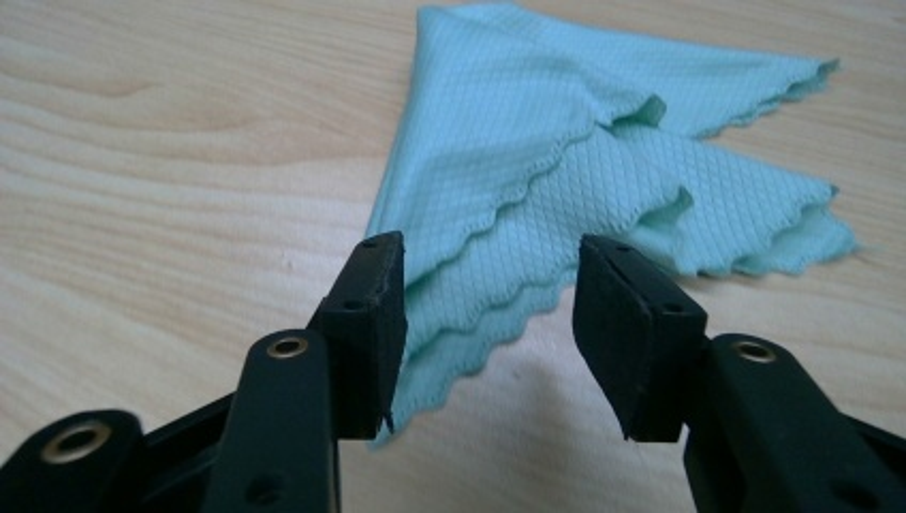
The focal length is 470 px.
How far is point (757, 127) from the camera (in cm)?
17.0
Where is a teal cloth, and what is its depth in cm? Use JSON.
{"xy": [560, 114], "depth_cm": 14.3}
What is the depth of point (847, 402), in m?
0.117
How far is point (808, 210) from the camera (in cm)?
14.6
